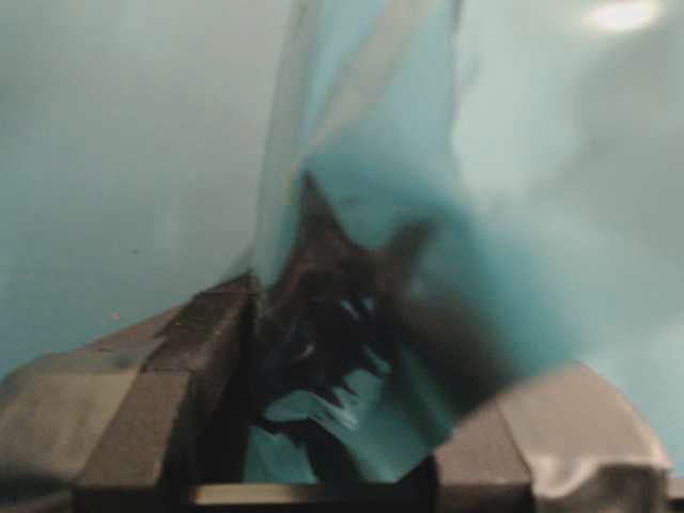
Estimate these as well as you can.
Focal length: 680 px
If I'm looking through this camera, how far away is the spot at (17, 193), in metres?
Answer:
0.156
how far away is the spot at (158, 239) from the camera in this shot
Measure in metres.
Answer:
0.156
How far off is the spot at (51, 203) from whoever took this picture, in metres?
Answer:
0.156
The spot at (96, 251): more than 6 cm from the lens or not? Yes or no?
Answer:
Yes.
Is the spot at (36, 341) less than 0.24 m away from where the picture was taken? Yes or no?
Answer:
Yes.
